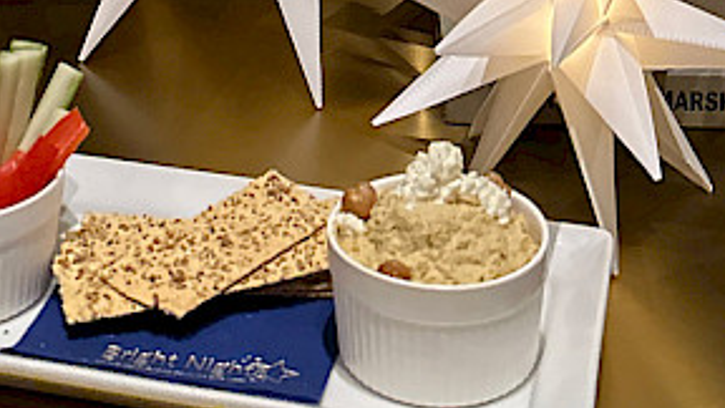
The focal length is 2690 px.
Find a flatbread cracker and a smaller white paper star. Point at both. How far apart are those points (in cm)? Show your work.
Flatbread cracker: at (195, 253), depth ≈ 113.1 cm
Smaller white paper star: at (570, 23), depth ≈ 119.3 cm
Offset in the image plane ≈ 19.0 cm
Depth offset = 119.3 - 113.1 = 6.2 cm
Straight-line distance = √(offset in the image plane² + depth offset²) = √(19.0² + 6.2²) = 20.0 cm
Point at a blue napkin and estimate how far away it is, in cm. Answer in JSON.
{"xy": [205, 346], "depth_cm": 108.7}
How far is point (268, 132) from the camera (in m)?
1.330
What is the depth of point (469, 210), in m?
1.098
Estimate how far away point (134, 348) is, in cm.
108.5
